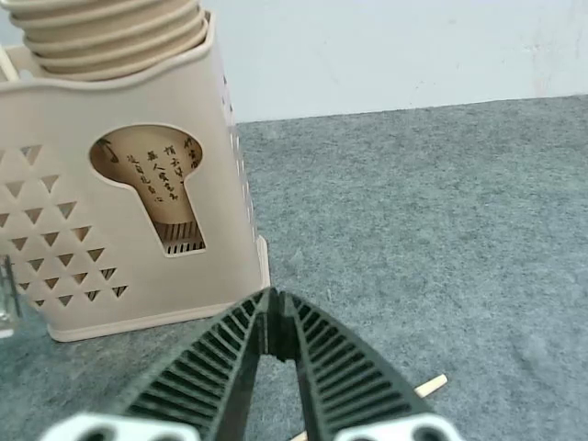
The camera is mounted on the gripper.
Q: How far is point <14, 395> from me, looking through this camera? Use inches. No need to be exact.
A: 9 inches
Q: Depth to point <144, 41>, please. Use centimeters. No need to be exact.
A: 15 centimeters
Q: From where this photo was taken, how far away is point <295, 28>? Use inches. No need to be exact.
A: 16 inches
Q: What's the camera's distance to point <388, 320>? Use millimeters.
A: 245 millimeters
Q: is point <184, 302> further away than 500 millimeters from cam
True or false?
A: false
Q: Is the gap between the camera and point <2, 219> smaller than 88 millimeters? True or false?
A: false
